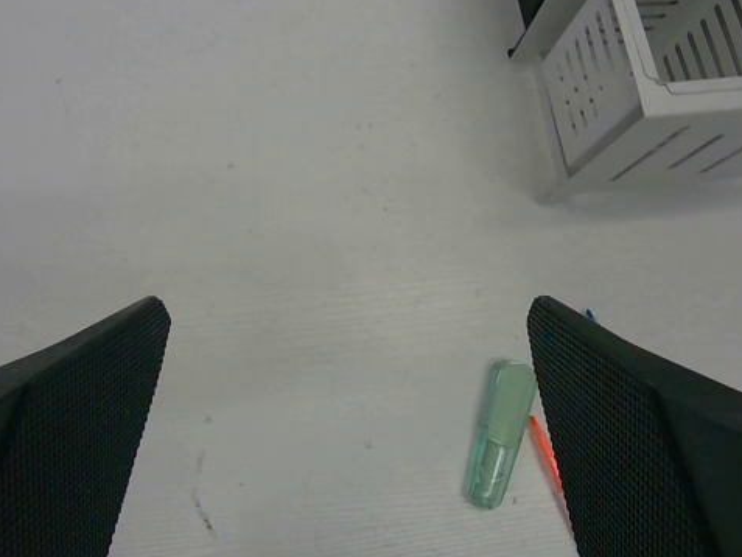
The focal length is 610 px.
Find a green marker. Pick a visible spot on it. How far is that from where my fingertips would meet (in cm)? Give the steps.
Where the fingertips would meet: at (340, 338), depth ≈ 14.8 cm
Green marker: at (497, 434), depth ≈ 34.9 cm
Forward = object depth - fingertip depth = 34.9 - 14.8 = 20.1 cm
Right of the fingertips ≈ 7.9 cm
Down from the fingertips ≈ 8.9 cm
Straight-line distance = √(forward² + right² + down²) = √(20.1² + 7.9² + 8.9²) = 23.4 cm
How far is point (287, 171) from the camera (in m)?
0.388
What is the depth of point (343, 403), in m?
0.355
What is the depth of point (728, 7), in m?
0.330
